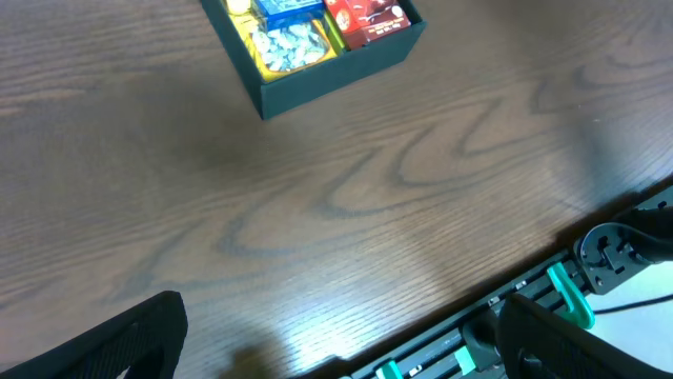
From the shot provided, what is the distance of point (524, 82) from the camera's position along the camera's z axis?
0.480 m

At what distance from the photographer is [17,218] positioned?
33.7 cm

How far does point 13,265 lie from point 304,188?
29.4 cm

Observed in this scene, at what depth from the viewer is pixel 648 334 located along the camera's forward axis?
16.98 inches

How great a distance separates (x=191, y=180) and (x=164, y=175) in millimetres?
29

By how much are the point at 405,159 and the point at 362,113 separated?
0.258 ft

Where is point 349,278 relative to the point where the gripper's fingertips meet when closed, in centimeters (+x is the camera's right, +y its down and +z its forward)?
(1.3, 6.4, 28.6)

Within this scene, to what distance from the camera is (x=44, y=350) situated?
31.9 centimetres

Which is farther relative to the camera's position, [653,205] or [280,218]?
[653,205]

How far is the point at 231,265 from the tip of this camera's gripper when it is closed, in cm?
29.5

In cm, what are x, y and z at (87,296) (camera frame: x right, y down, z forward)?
(-24.8, 10.5, 33.4)

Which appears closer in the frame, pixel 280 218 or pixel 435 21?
pixel 280 218

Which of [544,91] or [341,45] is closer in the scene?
[341,45]

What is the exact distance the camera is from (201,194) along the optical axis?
0.373 m

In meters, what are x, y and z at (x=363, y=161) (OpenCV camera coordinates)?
(0.030, -0.035, 0.413)

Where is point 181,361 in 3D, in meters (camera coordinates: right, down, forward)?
(-0.157, 0.170, 0.337)

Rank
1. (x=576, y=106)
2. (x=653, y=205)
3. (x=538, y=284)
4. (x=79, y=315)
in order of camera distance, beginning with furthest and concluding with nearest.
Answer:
(x=576, y=106)
(x=653, y=205)
(x=538, y=284)
(x=79, y=315)

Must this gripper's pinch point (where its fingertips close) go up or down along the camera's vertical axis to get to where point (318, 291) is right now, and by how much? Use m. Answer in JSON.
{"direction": "down", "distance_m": 0.076}

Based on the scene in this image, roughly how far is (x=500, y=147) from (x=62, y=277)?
520 millimetres

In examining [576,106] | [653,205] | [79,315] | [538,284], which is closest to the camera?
[79,315]

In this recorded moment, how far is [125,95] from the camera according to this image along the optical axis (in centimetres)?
38.0

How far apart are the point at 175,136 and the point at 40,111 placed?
14.0cm

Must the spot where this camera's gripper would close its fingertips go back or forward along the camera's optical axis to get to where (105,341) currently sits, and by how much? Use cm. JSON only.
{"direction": "back", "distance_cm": 3.0}

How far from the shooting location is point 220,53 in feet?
1.345

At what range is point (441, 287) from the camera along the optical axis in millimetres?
397

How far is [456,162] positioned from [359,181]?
0.132m

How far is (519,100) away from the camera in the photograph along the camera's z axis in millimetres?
472
